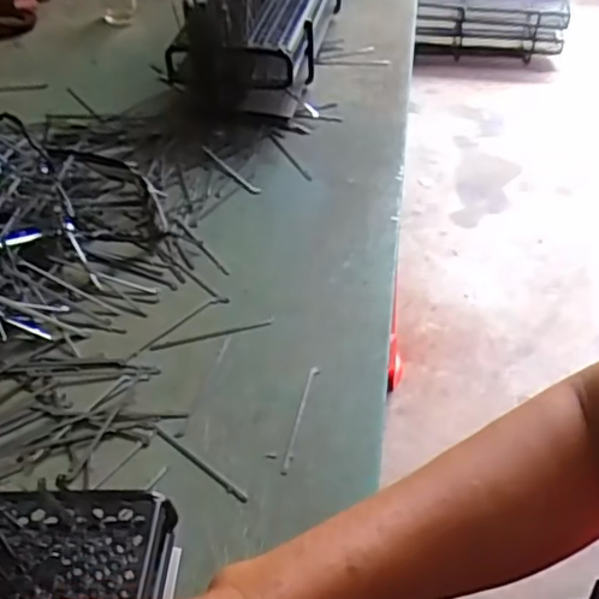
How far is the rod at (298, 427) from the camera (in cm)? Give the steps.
Edge pixels: (316, 366), (282, 474)
Actual size: about 8.9 cm
Size in pixels = sqrt((316 - 282)^2 + (474 - 366)^2) = 113 px
Focal length: about 720 px
Distance = focal length * actual size / size in pixels = 720 * 8.9 / 113 = 56.7 cm
